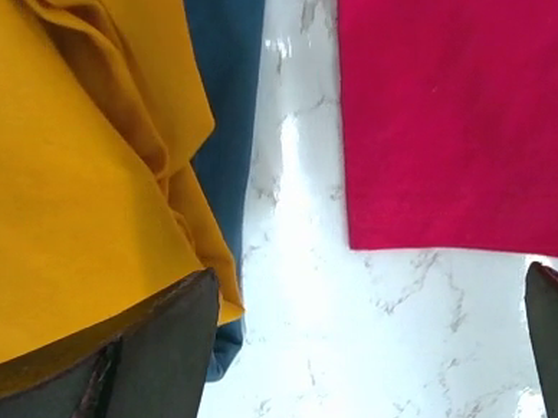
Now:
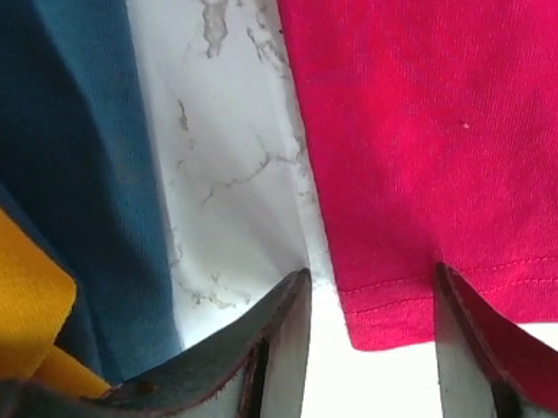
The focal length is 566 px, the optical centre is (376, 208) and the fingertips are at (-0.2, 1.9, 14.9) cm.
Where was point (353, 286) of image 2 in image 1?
[356, 197]
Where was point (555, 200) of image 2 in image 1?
[489, 150]
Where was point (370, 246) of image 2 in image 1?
[370, 167]
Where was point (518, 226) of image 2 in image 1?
[465, 167]
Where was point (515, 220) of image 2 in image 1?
[463, 163]
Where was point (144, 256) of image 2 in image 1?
[248, 131]
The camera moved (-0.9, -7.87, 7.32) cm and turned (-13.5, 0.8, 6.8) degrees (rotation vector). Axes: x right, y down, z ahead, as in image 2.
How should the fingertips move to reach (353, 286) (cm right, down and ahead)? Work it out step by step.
Same point in image 1: (356, 197)
Lens distortion: small
Corrected for the turn = (356, 197) rotated by (13.5, -0.8, -6.8) degrees = (338, 64)
Shift in y = 64 - 286 = -222 px
Pixels from centre = 64 - 208 = -144 px
Depth = (focal length * move down - pixels from centre * move ahead) / shift = (566 * (-7.87) - (-144) * 7.32) / (-222) = (-4454.42 - (-1054.08)) / (-222) = -3400.34 / (-222) = 15.3 cm
Right of the camera = (x - centre x) * depth / focal length = (353 - 376) * 15.3 / 566 = -0.6 cm
Down from the camera = (y - centre y) * depth / focal length = (286 - 208) * 15.3 / 566 = 2.1 cm
Offset = (right, down, depth) - fingertips = (-0.6, 2.1, 15.3) - (-0.2, 1.9, 14.9) = (-0.4, 0.2, 0.4) cm
Between the fingers? yes
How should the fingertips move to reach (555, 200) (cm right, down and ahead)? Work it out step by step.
Same point in image 1: (489, 150)
Lens distortion: small
Corrected for the turn = (489, 150) rotated by (13.5, -0.8, -6.8) degrees = (471, -4)
Shift in y = -4 - 200 = -204 px
Pixels from centre = -4 - 208 = -212 px
Depth = (focal length * move down - pixels from centre * move ahead) / shift = (566 * (-7.87) - (-212) * 7.32) / (-204) = (-4454.42 - (-1551.84)) / (-204) = -2902.58 / (-204) = 14.2 cm
Right of the camera = (x - centre x) * depth / focal length = (555 - 376) * 14.2 / 566 = 4.5 cm
Down from the camera = (y - centre y) * depth / focal length = (200 - 208) * 14.2 / 566 = -0.2 cm
Offset = (right, down, depth) - fingertips = (4.5, -0.2, 14.2) - (-0.2, 1.9, 14.9) = (4.7, -2.1, -0.7) cm
Between the fingers? no
